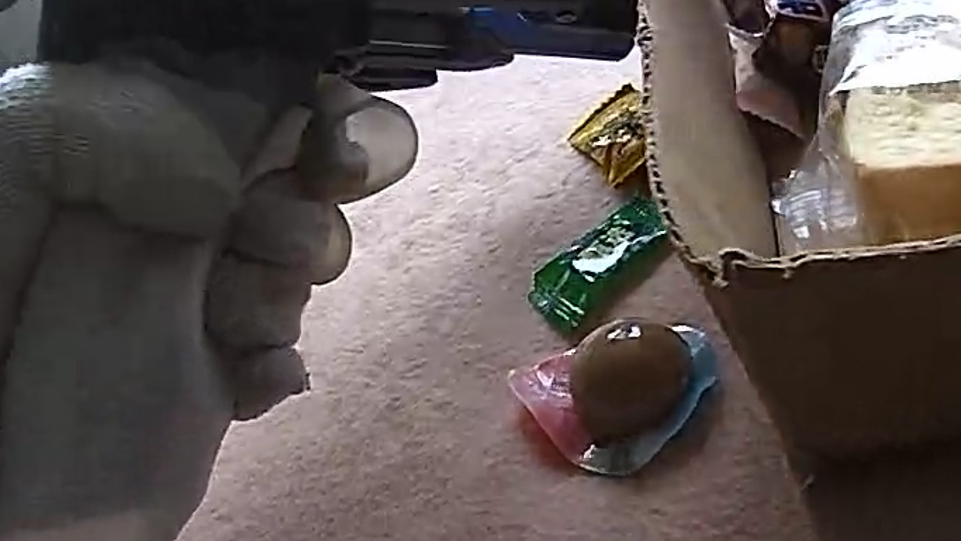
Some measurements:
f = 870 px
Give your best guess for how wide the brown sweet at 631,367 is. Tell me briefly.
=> The estimated width of the brown sweet at 631,367 is 0.027 m.
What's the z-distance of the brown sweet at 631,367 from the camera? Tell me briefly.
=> Measured from the camera, the brown sweet at 631,367 is 0.183 m away.
